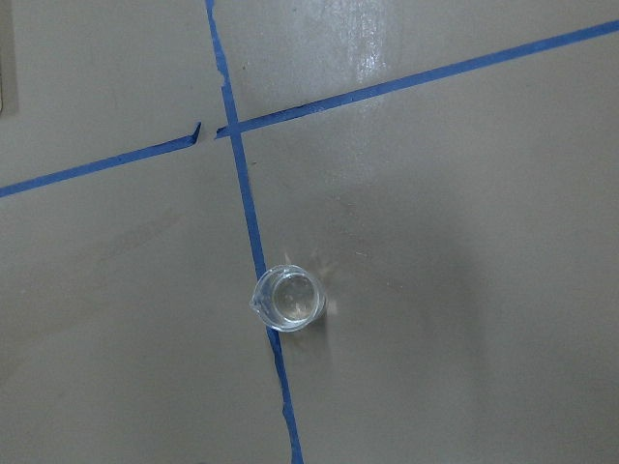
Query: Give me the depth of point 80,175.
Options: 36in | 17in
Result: 17in
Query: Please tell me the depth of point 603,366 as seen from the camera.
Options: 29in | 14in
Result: 14in
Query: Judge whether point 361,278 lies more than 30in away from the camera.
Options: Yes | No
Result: No
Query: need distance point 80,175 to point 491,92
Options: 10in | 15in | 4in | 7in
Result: 15in
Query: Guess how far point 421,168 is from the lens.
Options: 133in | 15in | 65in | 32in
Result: 15in
